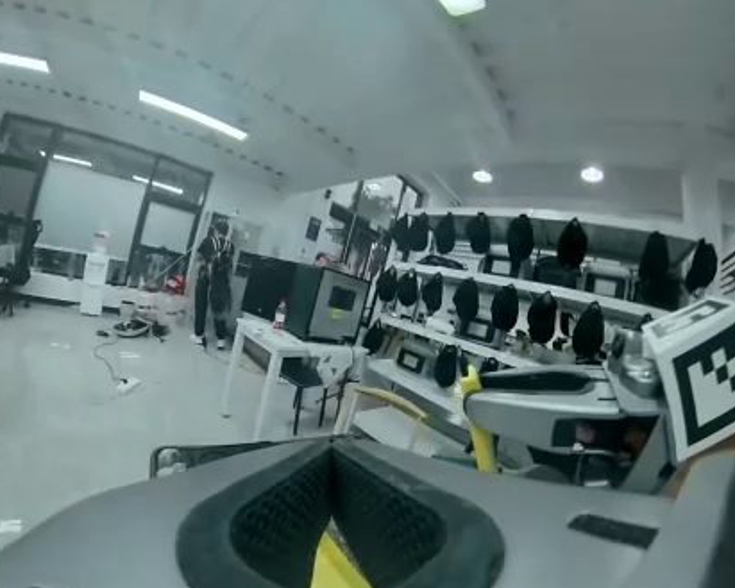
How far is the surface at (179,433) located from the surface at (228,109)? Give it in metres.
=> 3.29 m
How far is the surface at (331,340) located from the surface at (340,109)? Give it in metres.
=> 2.24 m
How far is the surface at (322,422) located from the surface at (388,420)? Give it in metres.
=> 0.54 m
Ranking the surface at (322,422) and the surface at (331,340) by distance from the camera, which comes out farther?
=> The surface at (322,422)
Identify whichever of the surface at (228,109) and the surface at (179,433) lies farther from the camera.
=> The surface at (228,109)
